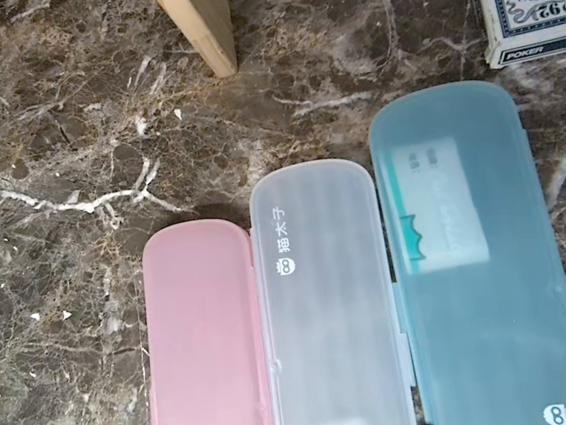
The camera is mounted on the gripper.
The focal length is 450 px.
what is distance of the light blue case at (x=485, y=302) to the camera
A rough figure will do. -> About 262 millimetres from the camera.
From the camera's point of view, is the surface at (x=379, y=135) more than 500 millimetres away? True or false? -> false
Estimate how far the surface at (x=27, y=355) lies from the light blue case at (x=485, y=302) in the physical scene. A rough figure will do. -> It's about 308 millimetres.
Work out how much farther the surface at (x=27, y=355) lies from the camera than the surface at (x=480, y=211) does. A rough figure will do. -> My estimate is 53 millimetres.
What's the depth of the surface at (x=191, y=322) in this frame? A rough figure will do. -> The camera is 287 millimetres from the surface at (x=191, y=322).
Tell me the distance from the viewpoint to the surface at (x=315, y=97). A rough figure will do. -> It's roughly 306 millimetres from the lens.
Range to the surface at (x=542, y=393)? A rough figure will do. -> Close to 253 millimetres.
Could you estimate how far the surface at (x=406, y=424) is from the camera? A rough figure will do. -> The camera is 264 millimetres from the surface at (x=406, y=424).
